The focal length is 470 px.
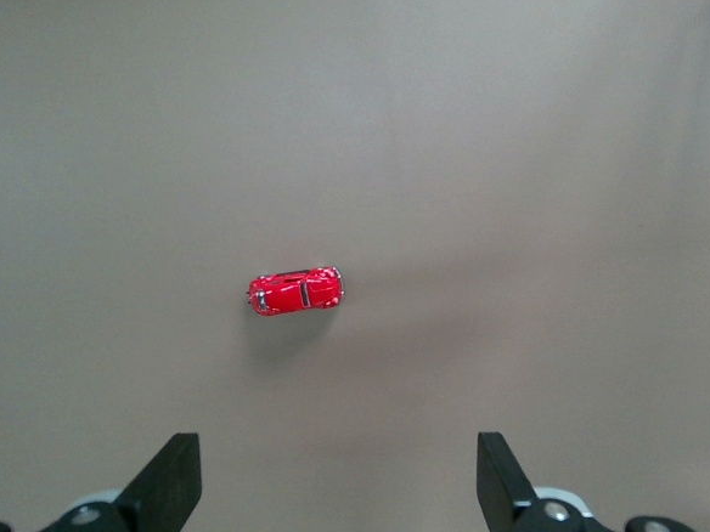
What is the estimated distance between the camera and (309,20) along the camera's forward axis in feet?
1.634

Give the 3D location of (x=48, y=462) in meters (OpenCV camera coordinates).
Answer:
(-0.401, 0.257, 0.624)

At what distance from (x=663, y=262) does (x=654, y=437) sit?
0.228m

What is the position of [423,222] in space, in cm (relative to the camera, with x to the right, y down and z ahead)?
(7.9, -5.0, 53.8)

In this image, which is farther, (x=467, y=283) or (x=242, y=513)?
(x=242, y=513)

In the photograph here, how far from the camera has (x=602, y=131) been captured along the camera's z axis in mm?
509

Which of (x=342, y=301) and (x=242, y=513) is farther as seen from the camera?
(x=242, y=513)

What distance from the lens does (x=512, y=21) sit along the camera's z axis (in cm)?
49.0

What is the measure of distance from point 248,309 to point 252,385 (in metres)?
0.099

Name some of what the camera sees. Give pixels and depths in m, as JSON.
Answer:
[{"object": "car", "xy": [296, 292], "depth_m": 0.491}]

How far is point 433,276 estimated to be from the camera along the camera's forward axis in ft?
1.806

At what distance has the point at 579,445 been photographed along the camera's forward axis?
1.930 ft

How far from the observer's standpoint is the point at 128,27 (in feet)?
1.659

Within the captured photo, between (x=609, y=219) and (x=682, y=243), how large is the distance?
9.3 cm

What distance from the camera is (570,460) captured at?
1.946ft

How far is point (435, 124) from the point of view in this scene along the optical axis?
20.28 inches

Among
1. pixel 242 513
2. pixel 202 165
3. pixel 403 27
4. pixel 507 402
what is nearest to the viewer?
pixel 403 27

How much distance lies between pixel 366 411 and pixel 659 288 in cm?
38.2
